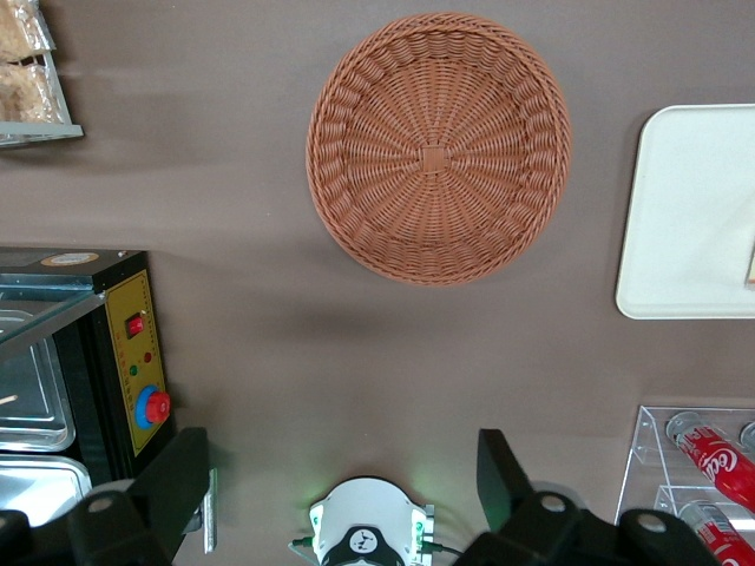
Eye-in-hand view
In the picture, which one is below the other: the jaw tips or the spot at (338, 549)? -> the spot at (338, 549)
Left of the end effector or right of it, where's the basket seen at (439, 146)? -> right
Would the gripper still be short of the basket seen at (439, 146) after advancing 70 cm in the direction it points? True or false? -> false
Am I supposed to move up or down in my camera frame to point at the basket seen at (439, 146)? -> up
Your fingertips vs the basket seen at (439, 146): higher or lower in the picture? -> lower
